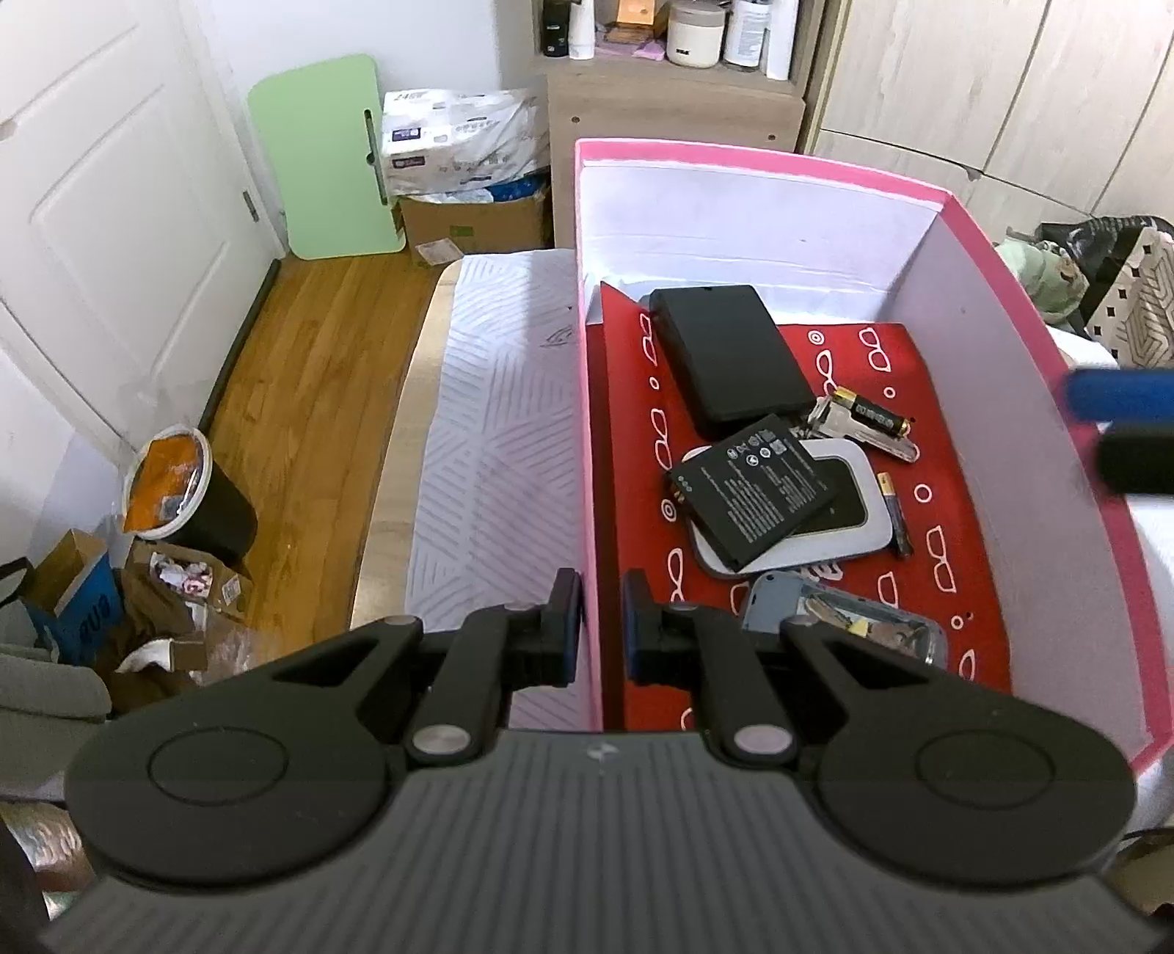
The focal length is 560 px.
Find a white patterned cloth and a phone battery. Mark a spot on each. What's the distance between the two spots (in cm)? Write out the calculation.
White patterned cloth: pixel (499, 511), depth ≈ 24.3 cm
Phone battery: pixel (756, 485), depth ≈ 22.3 cm
Gap across the image ≈ 10.9 cm
Depth gap = 24.3 - 22.3 = 2.0 cm
Total distance = √(gap across the image² + depth gap²) = √(10.9² + 2.0²) = 11.1 cm
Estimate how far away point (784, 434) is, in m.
0.24
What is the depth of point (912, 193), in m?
0.24
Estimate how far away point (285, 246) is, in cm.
129.1
